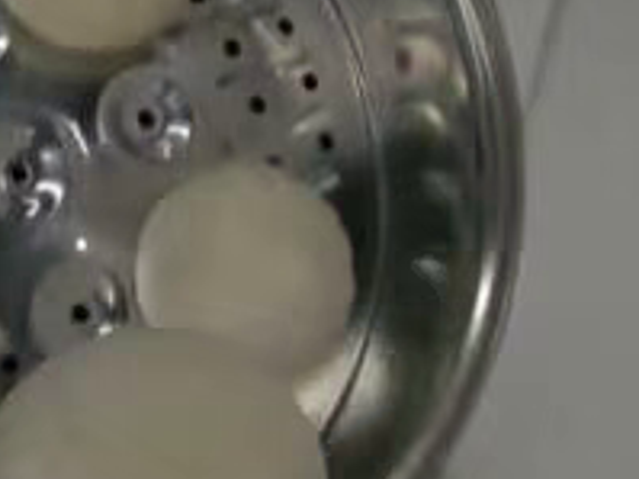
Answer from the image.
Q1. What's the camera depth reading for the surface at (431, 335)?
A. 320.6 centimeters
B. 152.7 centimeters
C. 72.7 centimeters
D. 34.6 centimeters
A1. D

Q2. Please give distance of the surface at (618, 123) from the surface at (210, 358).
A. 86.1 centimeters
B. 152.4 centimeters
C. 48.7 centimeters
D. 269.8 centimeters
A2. C

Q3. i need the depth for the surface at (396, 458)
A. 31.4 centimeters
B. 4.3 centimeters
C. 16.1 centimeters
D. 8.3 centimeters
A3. A

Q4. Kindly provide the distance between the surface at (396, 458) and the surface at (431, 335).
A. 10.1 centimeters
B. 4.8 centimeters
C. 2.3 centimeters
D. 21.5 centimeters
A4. B

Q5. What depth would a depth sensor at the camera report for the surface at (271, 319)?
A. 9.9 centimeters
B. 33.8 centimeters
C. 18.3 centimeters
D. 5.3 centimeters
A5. B

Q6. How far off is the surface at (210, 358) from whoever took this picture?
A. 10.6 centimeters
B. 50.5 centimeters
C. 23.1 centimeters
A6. C

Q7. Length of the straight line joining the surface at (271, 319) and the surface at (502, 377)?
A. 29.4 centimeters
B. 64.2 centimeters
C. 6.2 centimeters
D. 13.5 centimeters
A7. A

